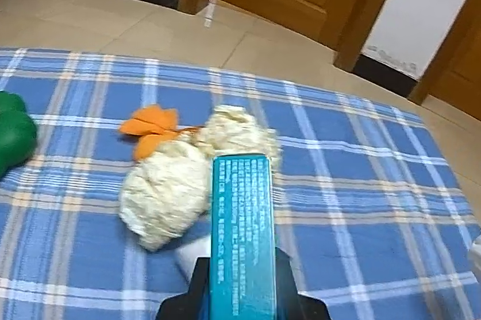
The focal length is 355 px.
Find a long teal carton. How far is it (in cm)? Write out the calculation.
Position in the image: (241, 287)
Opposite edges: (208, 293), (276, 293)
Size in pixels = 276 - 208 = 68 px
Real size ≈ 2.0 cm
Depth = focal length · real size / size in pixels = 355 · 2.0 / 68 = 10.4 cm
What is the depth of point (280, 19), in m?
1.90
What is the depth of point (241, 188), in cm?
11.4
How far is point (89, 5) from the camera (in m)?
1.58
